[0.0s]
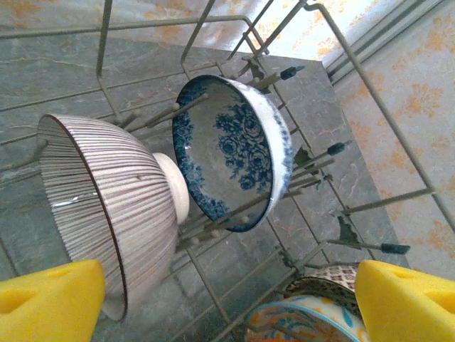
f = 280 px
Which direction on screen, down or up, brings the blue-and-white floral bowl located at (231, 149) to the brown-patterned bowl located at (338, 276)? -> Down.
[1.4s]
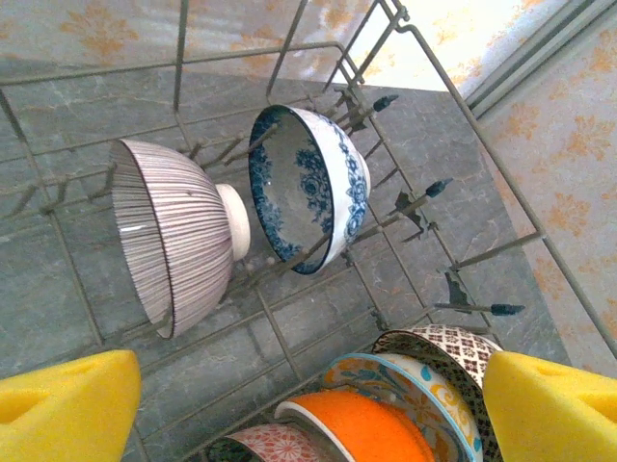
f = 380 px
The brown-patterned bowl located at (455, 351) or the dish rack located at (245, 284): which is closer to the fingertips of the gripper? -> The brown-patterned bowl.
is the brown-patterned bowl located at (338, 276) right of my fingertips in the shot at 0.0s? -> Yes.
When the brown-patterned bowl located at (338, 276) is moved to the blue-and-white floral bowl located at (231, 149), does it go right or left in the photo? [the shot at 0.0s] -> Left.
